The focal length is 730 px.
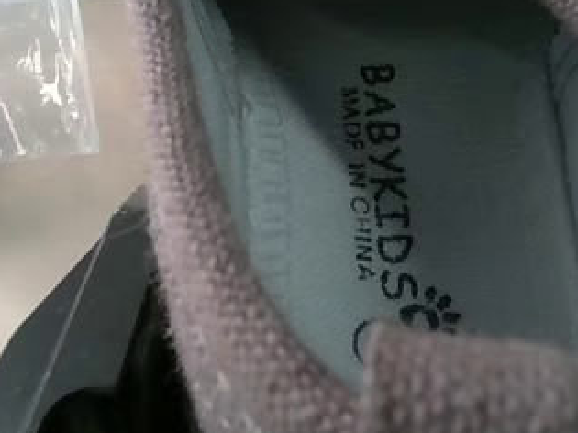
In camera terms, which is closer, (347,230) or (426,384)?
(426,384)

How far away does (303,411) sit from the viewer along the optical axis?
59 millimetres

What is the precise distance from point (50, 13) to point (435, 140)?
0.247 metres

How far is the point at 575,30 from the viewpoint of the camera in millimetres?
65

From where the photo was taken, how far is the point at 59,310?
0.072 metres

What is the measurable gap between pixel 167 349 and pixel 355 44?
0.197ft

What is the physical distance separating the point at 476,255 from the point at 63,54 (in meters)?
0.253

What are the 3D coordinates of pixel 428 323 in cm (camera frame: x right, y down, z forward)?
(1.8, 1.4, 9.6)

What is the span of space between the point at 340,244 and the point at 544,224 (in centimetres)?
2.8

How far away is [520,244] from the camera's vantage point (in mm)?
98

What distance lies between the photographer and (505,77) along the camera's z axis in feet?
0.345

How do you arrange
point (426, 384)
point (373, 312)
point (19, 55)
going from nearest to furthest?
point (426, 384) → point (373, 312) → point (19, 55)

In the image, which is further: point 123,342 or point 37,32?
point 37,32

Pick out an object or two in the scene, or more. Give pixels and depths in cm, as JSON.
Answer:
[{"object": "shoe", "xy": [443, 226], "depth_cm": 10.2}]

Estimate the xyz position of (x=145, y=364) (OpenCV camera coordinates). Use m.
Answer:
(-0.013, 0.013, 0.066)

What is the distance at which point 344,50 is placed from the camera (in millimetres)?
109

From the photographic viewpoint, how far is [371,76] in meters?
0.109

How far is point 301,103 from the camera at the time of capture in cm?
10.8
